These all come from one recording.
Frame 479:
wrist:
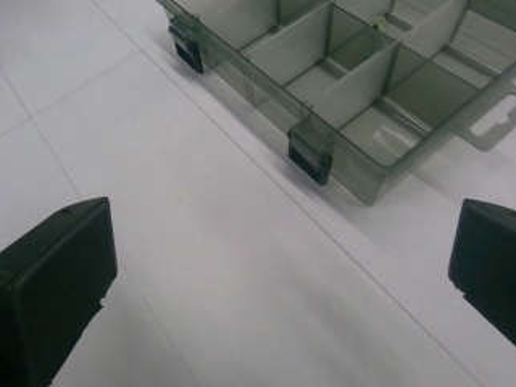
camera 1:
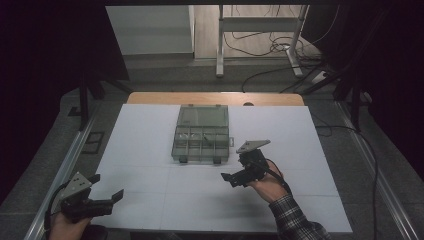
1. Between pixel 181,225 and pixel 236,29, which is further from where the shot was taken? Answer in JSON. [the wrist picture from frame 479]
{"estimate": "pixel 236,29"}
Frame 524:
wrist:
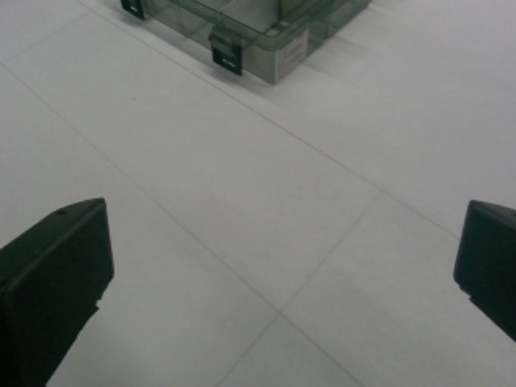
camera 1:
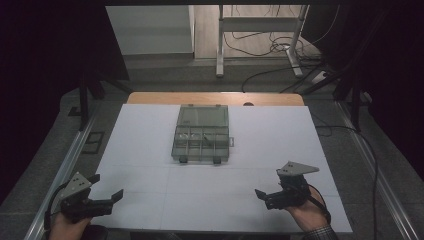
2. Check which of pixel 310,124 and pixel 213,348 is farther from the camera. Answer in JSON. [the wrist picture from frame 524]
{"estimate": "pixel 310,124"}
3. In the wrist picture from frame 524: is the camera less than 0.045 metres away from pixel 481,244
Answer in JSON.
{"estimate": false}
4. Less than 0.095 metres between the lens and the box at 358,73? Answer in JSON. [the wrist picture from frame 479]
{"estimate": false}
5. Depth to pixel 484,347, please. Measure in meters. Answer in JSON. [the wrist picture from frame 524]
{"estimate_m": 0.164}
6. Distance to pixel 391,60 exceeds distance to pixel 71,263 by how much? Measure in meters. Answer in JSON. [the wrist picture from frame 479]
{"estimate_m": 0.116}
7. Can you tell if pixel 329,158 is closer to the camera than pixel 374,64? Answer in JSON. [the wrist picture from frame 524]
{"estimate": true}
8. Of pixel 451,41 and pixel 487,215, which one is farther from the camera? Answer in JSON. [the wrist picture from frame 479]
{"estimate": "pixel 451,41"}
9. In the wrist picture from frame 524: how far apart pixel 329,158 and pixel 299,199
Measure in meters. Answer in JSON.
{"estimate_m": 0.035}
